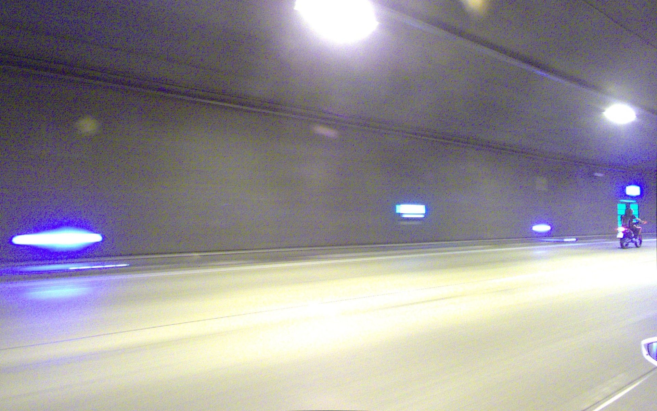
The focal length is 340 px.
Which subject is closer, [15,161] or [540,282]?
[540,282]

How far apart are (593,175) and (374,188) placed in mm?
17022

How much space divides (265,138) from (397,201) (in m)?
5.58

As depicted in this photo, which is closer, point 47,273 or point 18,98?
point 47,273

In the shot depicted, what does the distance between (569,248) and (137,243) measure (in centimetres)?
1503

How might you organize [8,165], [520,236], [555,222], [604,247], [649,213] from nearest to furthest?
1. [8,165]
2. [604,247]
3. [520,236]
4. [555,222]
5. [649,213]

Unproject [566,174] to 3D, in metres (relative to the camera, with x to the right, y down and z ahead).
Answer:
(13.55, -1.83, 19.39)

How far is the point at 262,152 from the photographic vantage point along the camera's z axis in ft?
33.7

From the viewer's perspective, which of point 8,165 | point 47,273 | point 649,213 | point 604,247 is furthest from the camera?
point 649,213

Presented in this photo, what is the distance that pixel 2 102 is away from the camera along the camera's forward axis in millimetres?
7264

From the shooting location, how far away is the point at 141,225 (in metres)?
8.56

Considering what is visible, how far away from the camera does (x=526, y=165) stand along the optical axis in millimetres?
17387

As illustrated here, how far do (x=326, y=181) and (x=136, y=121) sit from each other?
5723 millimetres

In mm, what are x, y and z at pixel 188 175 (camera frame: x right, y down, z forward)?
(-3881, -838, 9148)

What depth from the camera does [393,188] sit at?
12841mm

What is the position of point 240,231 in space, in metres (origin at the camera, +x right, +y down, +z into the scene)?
(-2.65, 0.66, 9.87)

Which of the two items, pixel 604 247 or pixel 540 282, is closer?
pixel 540 282

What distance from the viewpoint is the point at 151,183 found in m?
8.71

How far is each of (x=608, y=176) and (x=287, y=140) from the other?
22.2 meters

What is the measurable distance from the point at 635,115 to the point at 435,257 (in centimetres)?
977

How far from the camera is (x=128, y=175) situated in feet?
27.7

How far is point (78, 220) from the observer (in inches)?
310

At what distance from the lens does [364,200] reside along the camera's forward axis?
12167mm
